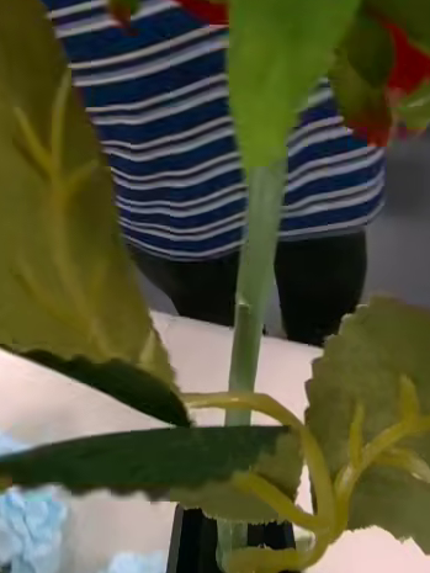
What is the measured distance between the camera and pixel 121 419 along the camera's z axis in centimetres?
50.1

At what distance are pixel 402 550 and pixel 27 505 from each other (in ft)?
1.039

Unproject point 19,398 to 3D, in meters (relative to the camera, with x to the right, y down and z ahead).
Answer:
(-0.214, 0.122, 0.536)

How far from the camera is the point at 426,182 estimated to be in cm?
154.9

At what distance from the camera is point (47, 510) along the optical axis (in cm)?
43.2

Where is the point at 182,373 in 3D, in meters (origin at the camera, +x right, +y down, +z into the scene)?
(-0.034, 0.092, 0.518)

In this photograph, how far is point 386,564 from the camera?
1.299ft

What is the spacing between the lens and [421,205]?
4.950 feet

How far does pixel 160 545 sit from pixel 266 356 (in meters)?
0.201

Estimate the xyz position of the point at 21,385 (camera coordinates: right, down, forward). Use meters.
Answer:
(-0.215, 0.109, 0.544)

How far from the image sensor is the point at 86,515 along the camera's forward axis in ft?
1.501

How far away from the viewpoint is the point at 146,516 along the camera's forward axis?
44.8 cm

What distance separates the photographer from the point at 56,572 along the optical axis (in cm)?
43.7

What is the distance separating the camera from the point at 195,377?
20.22 inches
